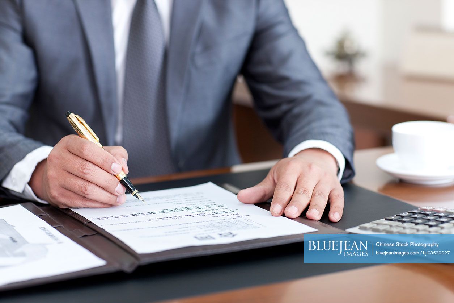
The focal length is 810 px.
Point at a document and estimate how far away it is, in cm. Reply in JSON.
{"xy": [189, 219], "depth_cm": 92.8}
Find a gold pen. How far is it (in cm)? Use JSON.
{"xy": [95, 139], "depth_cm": 102.9}
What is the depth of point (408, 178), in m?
1.129
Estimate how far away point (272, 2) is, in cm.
146.7
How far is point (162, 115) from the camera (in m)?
1.420
